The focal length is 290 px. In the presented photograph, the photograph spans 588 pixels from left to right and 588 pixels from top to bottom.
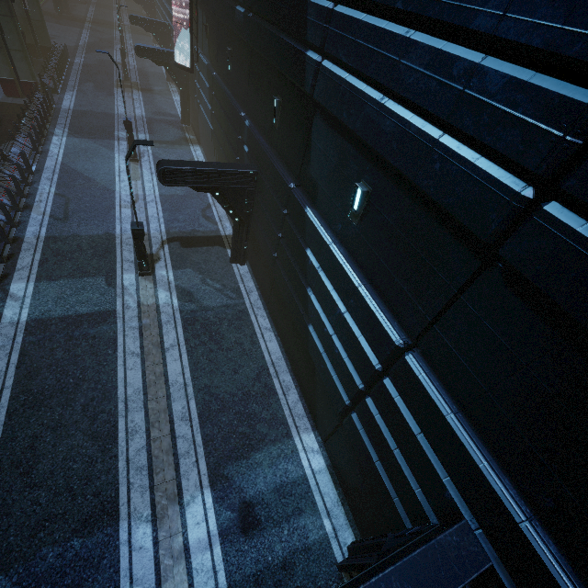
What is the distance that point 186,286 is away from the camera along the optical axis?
1314 cm

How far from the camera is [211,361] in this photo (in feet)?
35.9

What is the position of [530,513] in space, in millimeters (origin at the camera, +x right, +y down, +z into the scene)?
(3244, 3005, 4031)

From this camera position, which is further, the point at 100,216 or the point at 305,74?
the point at 100,216

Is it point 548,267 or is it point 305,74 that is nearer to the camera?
point 548,267

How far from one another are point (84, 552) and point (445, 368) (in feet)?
30.0

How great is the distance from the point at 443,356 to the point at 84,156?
2282 centimetres

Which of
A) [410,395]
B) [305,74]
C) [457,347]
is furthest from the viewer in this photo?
[305,74]

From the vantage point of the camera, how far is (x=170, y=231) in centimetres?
1540

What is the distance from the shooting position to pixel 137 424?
29.5ft

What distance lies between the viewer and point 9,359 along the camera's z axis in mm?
9445

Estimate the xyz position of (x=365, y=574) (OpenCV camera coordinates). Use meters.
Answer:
(1.05, 4.15, 4.34)

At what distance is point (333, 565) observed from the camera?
7773 mm

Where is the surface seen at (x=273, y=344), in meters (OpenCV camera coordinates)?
(-0.85, 2.06, 12.08)

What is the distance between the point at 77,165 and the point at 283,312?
16277 mm

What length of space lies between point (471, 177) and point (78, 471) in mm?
11109

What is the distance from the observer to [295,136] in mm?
8820

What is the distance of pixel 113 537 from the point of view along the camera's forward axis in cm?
721

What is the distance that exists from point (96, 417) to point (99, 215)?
10.7 metres

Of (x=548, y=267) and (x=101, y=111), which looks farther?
(x=101, y=111)

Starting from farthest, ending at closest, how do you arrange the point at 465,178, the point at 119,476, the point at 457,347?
the point at 119,476, the point at 457,347, the point at 465,178

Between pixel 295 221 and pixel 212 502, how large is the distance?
8.34m

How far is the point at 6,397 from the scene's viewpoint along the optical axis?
873 centimetres
